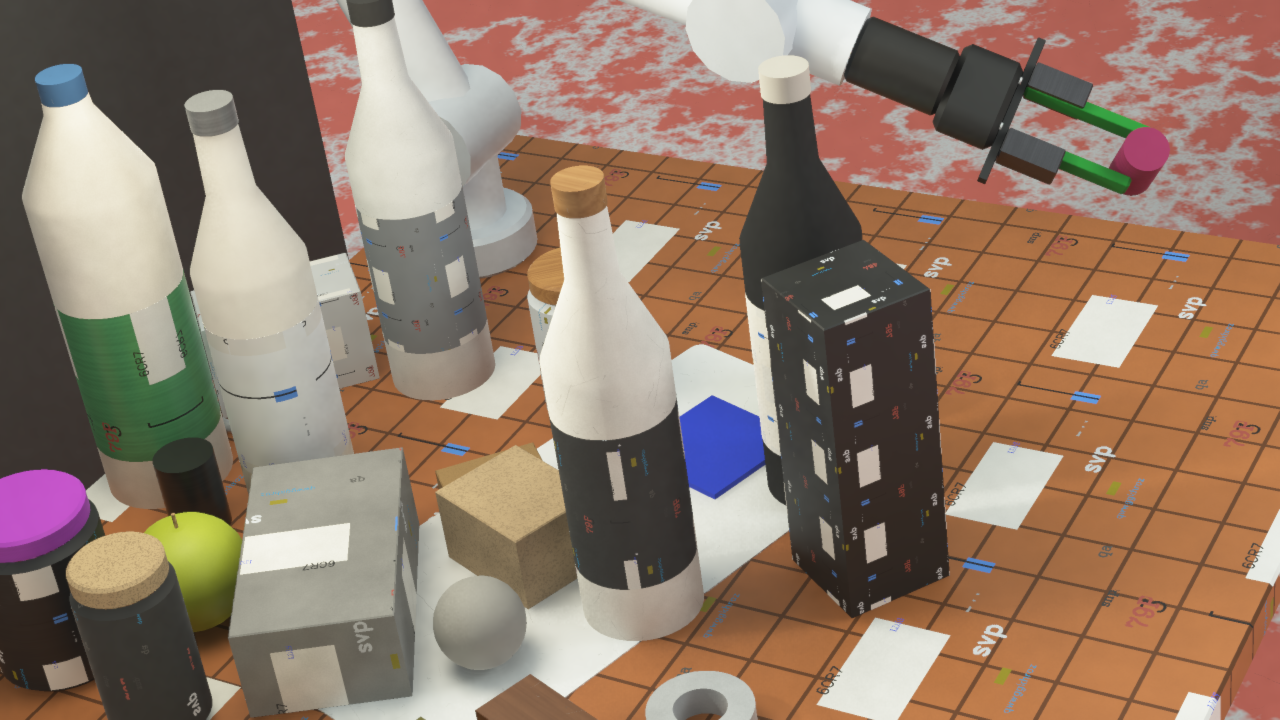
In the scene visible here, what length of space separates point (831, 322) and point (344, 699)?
0.375 meters

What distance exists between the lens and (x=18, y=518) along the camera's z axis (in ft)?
4.655

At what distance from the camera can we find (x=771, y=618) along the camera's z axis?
1435 mm

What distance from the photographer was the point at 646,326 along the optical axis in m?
1.342

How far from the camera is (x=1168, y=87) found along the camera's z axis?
10.950ft

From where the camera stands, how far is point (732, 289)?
176.7cm

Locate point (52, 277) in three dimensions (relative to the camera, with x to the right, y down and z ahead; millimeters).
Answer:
(-384, -54, 1532)

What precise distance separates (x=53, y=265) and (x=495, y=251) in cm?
39.8

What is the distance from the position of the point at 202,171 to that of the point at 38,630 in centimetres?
30.0

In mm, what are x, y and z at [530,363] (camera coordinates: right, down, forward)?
(-80, 3, 1715)

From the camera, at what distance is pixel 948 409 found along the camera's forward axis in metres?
1.599

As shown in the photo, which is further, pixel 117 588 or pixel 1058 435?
pixel 1058 435

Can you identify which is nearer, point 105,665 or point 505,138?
point 105,665

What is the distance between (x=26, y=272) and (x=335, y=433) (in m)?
0.421

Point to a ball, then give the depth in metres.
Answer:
[479,622], 1.391 metres

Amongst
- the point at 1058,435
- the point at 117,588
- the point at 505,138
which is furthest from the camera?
the point at 505,138

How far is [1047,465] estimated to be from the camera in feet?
5.024

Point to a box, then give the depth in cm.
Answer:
(858,425), 135.7 cm

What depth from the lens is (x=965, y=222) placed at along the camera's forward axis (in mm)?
1808
